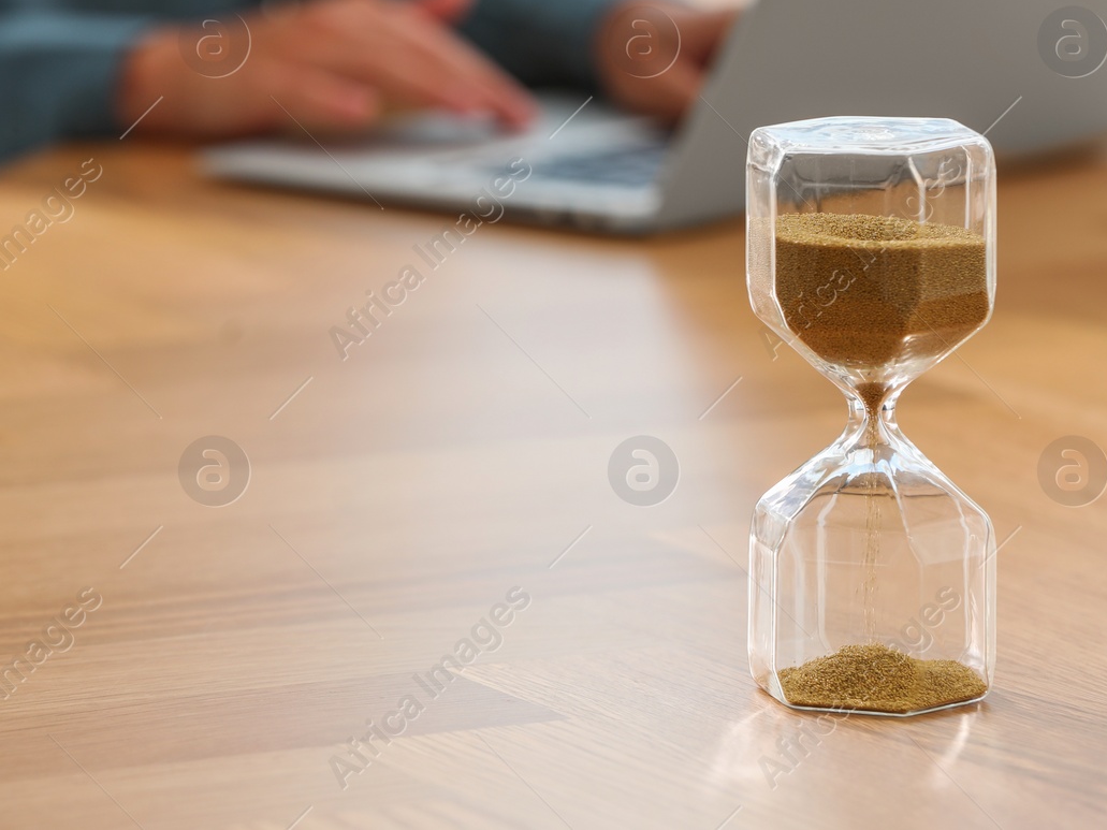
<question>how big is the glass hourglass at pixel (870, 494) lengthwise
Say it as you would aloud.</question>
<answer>thirteen centimetres</answer>
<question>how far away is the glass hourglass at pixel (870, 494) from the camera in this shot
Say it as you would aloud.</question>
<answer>fifty-nine centimetres</answer>
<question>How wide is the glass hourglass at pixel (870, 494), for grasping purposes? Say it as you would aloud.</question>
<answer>six centimetres</answer>
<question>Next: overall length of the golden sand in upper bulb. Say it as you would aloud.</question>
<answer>five centimetres</answer>
